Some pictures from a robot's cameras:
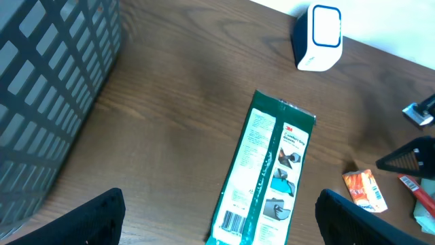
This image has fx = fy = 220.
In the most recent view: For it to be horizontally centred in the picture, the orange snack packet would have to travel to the left.
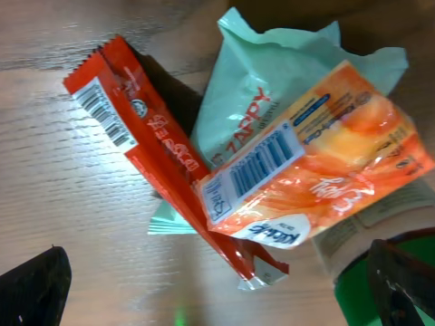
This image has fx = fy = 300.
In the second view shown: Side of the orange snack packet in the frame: right.
